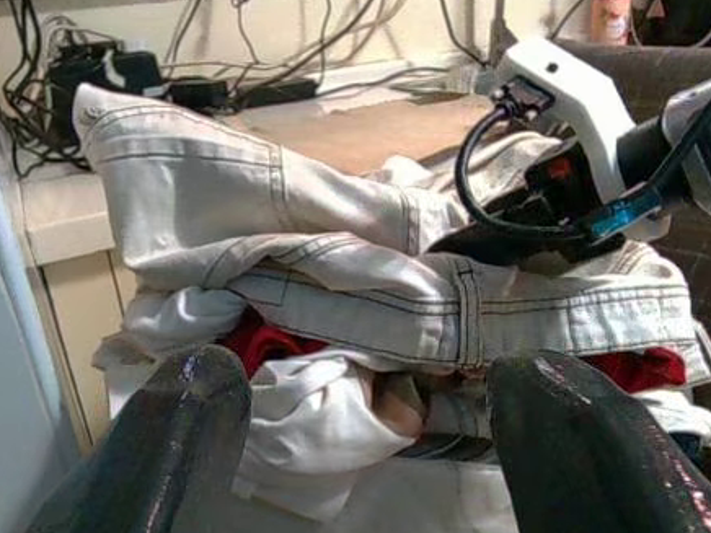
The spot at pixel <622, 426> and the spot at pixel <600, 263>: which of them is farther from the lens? the spot at pixel <600, 263>
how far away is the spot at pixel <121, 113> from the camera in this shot 13.1 in
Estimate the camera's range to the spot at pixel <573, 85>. 12.2 in
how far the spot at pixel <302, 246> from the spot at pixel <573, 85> 5.5 in
